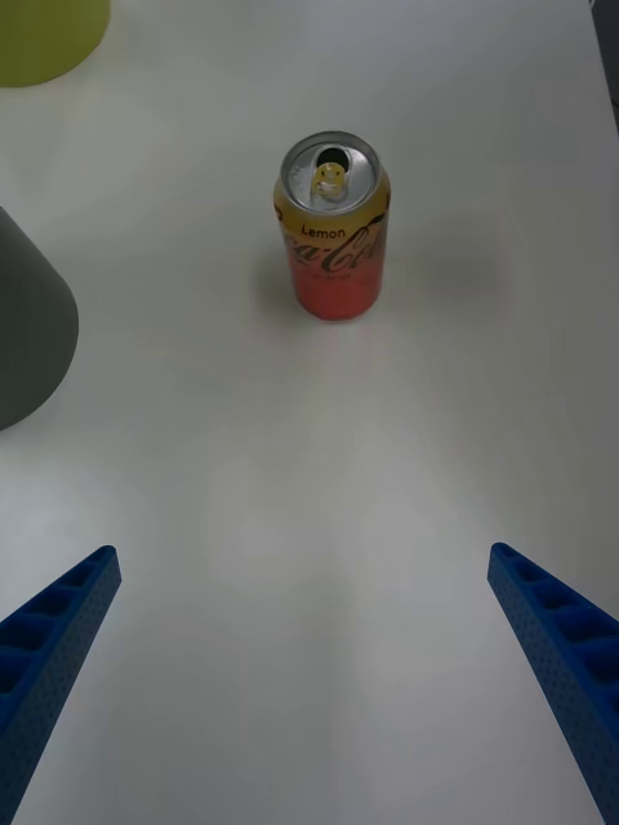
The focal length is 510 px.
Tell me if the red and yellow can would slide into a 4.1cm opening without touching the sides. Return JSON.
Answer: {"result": false}
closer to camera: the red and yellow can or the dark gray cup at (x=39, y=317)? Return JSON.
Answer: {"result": "red and yellow can"}
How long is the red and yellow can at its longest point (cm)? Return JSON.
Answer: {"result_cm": 12.4}
